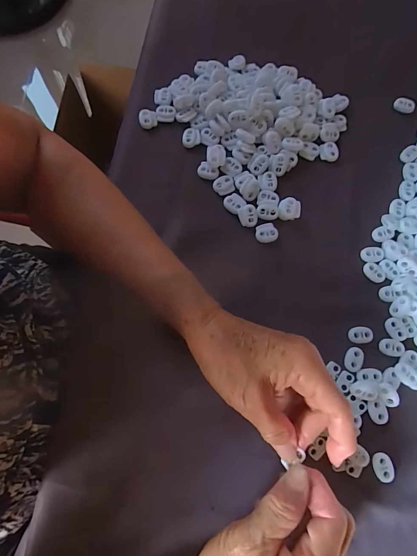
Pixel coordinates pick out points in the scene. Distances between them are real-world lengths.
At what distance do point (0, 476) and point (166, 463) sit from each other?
126 mm

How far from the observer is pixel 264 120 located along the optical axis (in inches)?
13.91

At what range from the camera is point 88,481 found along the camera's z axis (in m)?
0.259

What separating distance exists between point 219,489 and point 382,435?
0.486 feet

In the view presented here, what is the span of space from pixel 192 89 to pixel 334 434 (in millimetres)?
360

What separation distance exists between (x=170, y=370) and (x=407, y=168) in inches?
13.01

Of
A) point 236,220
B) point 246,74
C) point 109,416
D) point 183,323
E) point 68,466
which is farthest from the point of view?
point 246,74

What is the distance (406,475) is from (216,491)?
0.162 meters

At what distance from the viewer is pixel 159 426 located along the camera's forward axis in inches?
11.42

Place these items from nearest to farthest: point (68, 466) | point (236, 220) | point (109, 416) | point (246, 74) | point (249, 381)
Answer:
point (249, 381), point (68, 466), point (109, 416), point (236, 220), point (246, 74)

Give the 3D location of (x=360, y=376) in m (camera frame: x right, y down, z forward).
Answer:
(0.136, 0.089, 0.293)

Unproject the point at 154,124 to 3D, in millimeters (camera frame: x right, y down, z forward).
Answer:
(-59, -166, 361)

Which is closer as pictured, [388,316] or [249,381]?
[249,381]

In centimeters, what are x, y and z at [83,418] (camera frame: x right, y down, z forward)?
(-11.2, 12.6, 28.4)

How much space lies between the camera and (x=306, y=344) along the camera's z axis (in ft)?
0.739

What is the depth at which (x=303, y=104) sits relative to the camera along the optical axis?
1.185ft

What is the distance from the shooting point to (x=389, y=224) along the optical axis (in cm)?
33.5

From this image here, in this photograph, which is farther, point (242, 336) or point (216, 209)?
point (216, 209)

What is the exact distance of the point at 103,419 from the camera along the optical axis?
0.940 feet

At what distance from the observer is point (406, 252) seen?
322mm

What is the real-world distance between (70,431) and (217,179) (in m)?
0.277

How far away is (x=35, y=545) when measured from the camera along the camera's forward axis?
24.0cm

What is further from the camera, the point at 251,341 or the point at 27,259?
the point at 27,259
